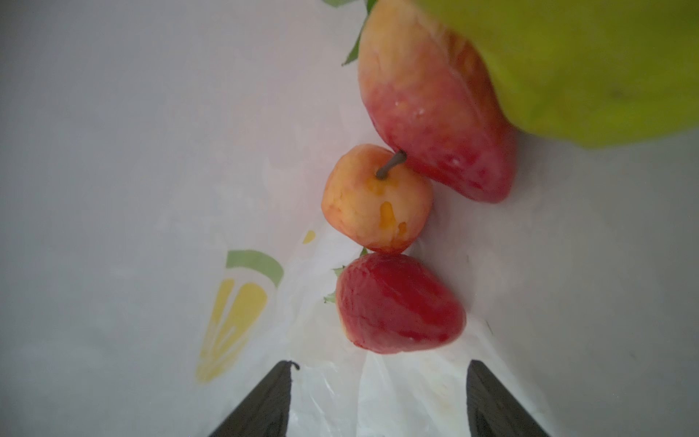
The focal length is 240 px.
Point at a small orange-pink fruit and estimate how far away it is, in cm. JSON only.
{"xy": [374, 200], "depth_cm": 9.5}
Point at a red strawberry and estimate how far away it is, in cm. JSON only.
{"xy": [397, 302], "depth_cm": 9.8}
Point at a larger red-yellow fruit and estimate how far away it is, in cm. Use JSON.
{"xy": [435, 113], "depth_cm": 6.8}
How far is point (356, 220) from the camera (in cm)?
9.8
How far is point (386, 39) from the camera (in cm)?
6.8
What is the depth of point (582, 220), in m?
0.07
